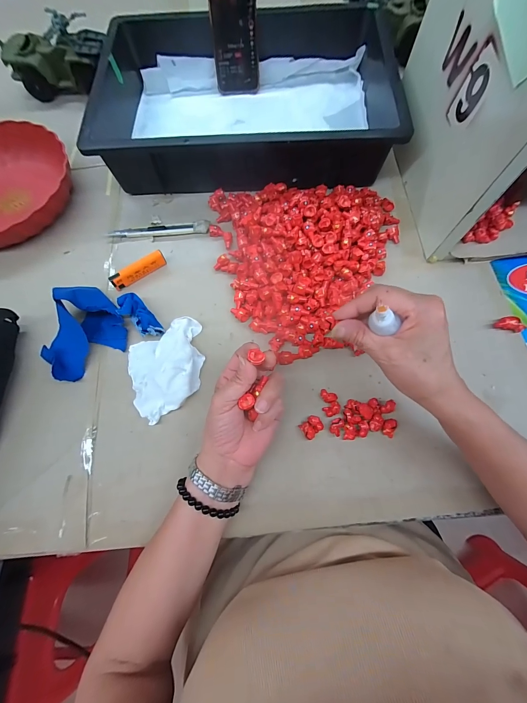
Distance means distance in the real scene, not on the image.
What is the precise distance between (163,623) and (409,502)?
0.277 metres

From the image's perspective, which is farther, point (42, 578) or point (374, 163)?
point (42, 578)

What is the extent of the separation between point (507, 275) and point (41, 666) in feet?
3.379

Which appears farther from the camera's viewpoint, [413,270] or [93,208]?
[93,208]

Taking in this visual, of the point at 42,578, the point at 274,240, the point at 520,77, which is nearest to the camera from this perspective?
the point at 520,77

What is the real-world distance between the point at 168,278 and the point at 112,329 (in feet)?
0.358

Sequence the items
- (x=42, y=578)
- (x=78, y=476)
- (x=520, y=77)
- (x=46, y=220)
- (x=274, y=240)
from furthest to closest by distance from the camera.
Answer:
1. (x=42, y=578)
2. (x=46, y=220)
3. (x=274, y=240)
4. (x=78, y=476)
5. (x=520, y=77)

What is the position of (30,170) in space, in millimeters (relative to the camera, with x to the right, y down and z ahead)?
(-403, -313, 484)

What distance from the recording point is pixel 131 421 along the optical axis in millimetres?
341

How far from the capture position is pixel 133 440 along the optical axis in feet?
1.105

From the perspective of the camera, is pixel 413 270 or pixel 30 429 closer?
pixel 30 429

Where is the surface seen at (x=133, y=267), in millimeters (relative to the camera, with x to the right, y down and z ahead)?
(-181, -117, 388)

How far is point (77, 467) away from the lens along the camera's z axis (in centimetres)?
32.8

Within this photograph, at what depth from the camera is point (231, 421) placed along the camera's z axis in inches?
10.87

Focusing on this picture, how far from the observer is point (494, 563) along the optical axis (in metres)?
0.754

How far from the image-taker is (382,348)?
0.232 meters

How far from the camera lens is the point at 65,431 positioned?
1.115ft

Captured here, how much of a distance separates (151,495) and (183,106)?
657 mm

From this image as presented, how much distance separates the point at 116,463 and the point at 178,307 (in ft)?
0.700

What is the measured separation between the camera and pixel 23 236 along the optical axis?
41.9 centimetres

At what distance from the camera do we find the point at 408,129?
368 millimetres

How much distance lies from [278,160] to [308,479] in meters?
0.443

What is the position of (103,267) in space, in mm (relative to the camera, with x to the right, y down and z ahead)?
(-238, -124, 415)
